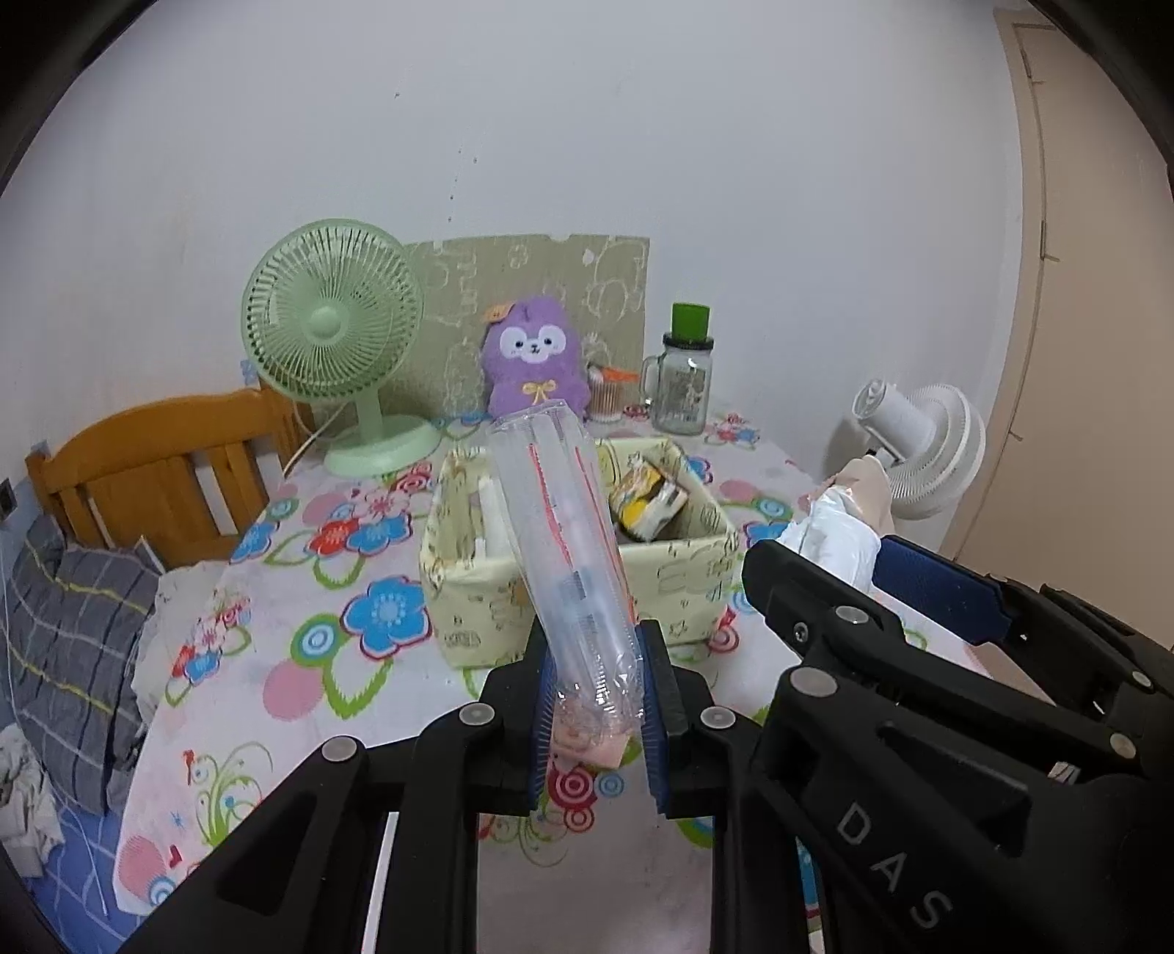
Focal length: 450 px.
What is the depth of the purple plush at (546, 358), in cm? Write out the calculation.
Real size ≈ 13.7 cm
Edges: (484, 366), (581, 354)
Apparent size = √((581 − 484)² + (366 − 354)²) = 98 px
Distance from the camera = focal length × real size ÷ apparent size = 450 × 13.7 ÷ 98 = 62.9 cm
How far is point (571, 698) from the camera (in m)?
0.102
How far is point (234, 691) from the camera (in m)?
0.253
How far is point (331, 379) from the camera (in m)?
0.430
